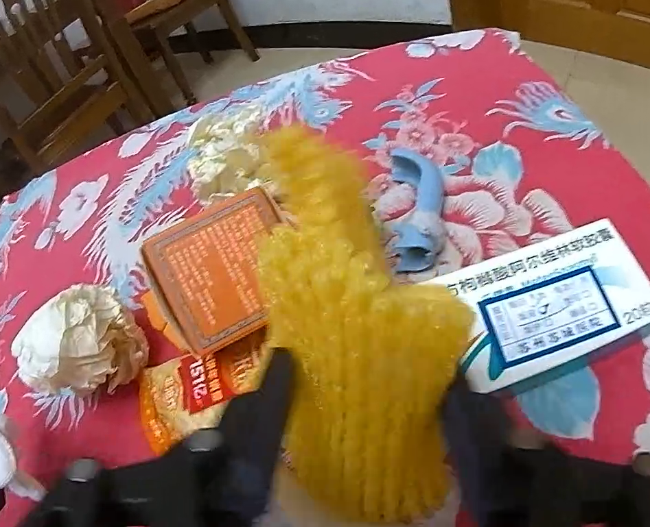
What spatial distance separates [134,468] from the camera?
0.248 feet

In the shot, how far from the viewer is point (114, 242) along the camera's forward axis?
267mm

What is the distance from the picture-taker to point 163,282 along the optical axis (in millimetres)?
135

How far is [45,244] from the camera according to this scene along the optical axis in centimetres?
30.1

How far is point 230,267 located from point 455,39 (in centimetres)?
29.3

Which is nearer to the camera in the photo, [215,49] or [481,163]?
[481,163]

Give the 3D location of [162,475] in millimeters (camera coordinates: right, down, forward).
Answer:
(-32, 41, 69)

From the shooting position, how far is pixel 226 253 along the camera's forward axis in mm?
139

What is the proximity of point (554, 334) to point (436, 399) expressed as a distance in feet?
0.197

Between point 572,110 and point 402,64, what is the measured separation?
0.140 m

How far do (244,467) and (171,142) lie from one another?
312 mm

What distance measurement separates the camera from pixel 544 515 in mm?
53

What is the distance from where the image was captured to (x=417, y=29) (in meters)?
1.297

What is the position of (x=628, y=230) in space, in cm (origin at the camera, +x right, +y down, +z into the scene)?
(14.2, -1.5, 16.0)

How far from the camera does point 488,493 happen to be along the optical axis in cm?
6.5

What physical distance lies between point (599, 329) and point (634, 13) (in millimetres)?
1451

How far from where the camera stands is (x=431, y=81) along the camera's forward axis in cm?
27.6

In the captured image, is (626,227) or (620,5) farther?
(620,5)

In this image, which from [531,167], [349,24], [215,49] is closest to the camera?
[531,167]

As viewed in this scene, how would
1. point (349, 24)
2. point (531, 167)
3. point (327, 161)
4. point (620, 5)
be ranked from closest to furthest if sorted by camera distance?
point (327, 161), point (531, 167), point (620, 5), point (349, 24)

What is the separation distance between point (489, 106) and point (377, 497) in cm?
23.4

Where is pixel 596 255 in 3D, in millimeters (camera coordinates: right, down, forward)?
(103, -2, 137)

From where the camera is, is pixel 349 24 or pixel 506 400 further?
pixel 349 24
